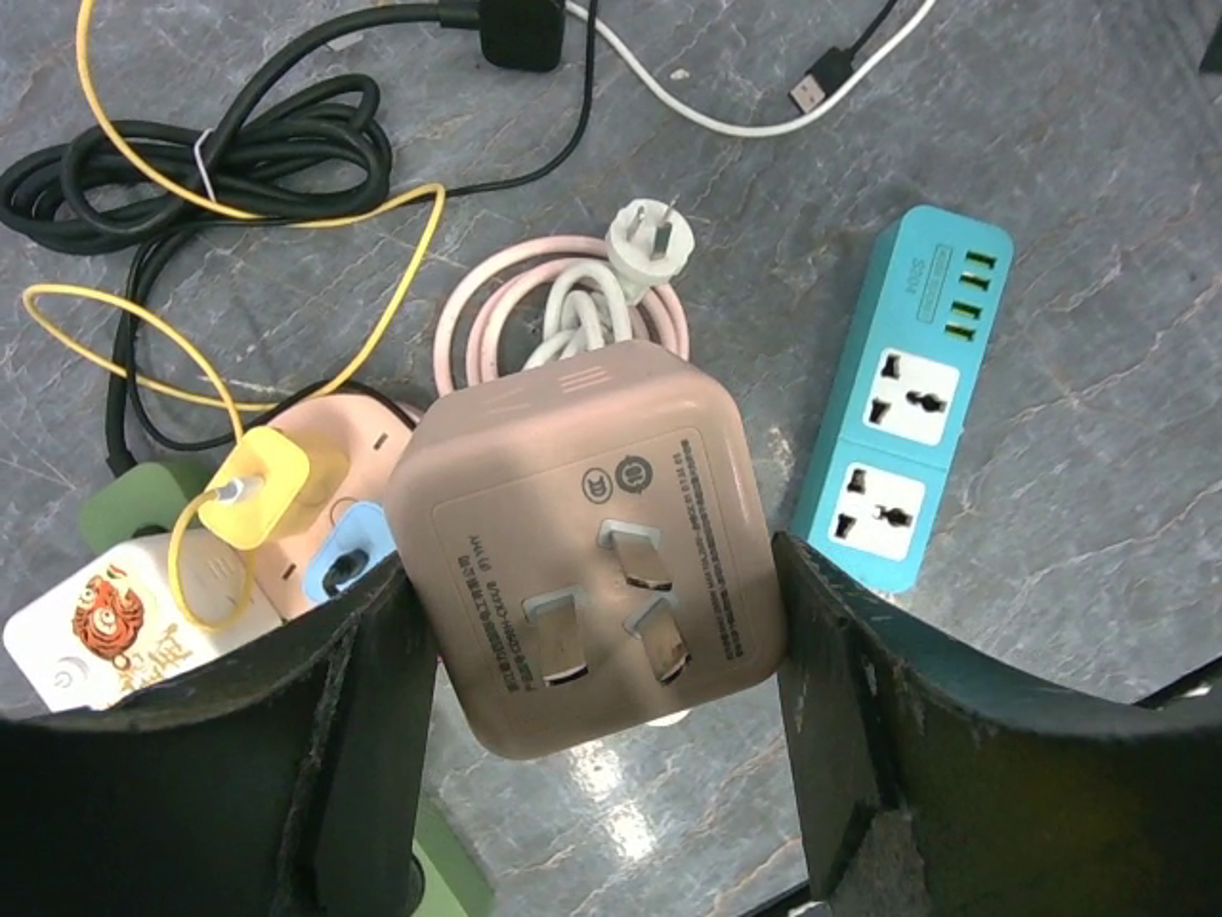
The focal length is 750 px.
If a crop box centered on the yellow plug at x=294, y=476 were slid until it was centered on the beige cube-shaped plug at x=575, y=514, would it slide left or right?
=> right
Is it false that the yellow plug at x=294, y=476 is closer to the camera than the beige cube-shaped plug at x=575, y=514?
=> yes
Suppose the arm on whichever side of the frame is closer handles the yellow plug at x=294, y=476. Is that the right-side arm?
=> no
